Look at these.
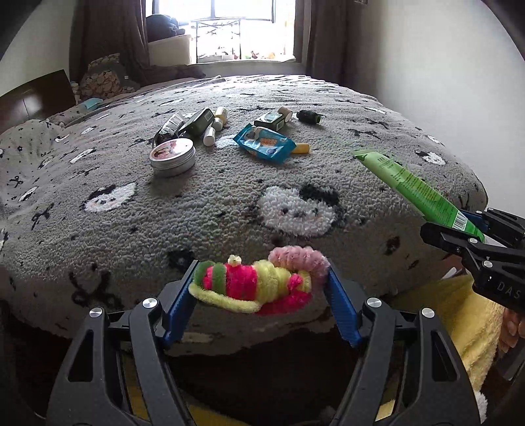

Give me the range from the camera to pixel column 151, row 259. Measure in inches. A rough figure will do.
about 7 inches
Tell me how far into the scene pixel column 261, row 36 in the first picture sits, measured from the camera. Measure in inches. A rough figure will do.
about 69 inches
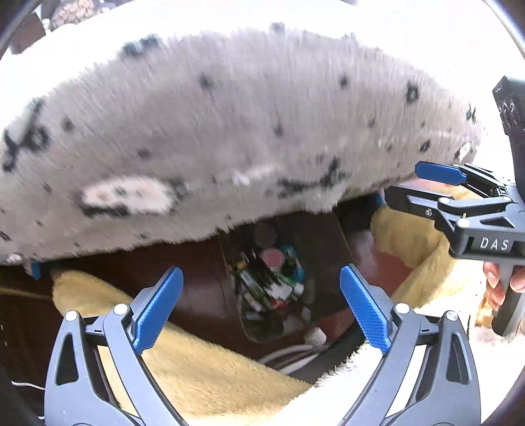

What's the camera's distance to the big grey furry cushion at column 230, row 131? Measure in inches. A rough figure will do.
about 5 inches
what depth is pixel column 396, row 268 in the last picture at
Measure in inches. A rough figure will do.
about 24 inches
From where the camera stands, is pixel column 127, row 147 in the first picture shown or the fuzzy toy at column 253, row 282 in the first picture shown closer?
the fuzzy toy at column 253, row 282 in the first picture shown
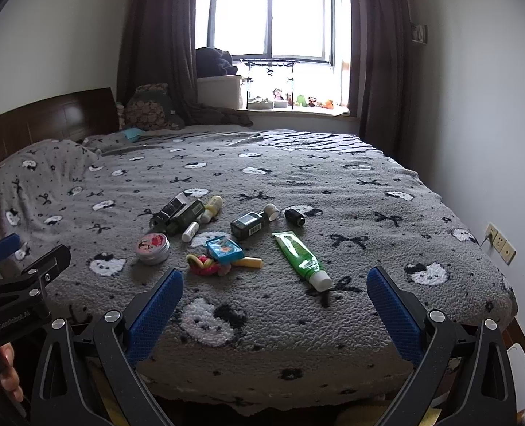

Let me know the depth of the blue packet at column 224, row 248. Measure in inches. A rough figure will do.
about 15 inches
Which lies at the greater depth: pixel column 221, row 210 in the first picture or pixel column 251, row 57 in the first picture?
pixel column 251, row 57 in the first picture
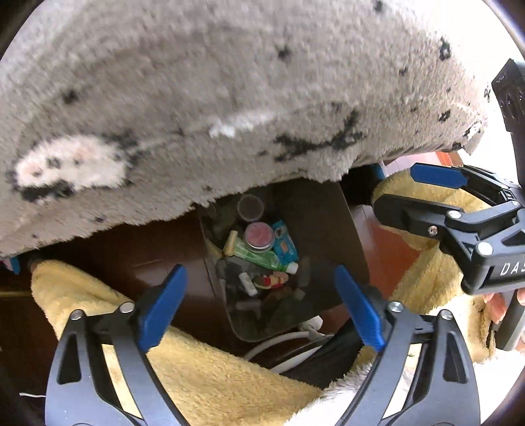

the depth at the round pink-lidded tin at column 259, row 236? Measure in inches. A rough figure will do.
about 17 inches
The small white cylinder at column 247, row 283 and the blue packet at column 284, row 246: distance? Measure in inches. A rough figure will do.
about 4 inches
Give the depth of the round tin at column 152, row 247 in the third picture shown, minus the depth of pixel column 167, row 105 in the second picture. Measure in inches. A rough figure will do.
11 inches
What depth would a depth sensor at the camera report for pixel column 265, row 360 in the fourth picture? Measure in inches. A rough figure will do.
about 12 inches
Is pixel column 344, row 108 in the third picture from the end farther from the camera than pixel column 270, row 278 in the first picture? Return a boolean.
true
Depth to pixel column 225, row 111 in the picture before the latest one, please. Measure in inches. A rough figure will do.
about 67 inches
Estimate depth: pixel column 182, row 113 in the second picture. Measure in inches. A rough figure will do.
about 4 inches
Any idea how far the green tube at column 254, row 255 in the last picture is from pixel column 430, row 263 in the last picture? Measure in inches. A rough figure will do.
about 13 inches
